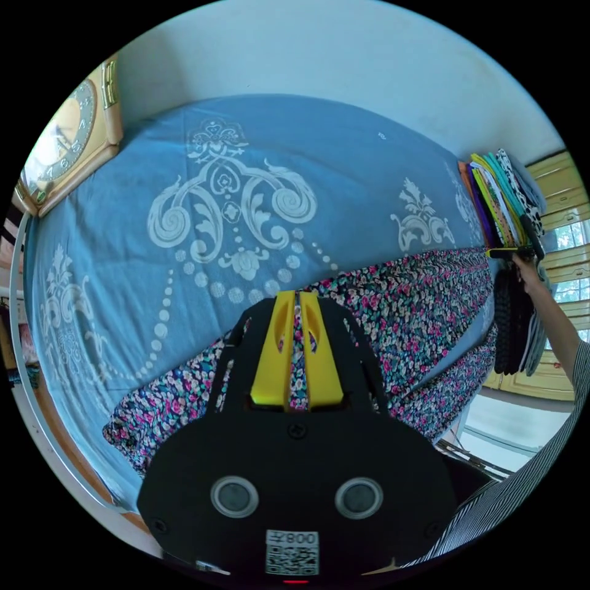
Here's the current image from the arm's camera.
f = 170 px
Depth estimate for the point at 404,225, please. 28.7 cm
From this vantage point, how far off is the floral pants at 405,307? 26.6 cm
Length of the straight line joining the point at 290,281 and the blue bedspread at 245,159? 21.3 cm
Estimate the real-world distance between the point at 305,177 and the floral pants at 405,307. 27.6 cm
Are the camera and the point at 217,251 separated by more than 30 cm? no
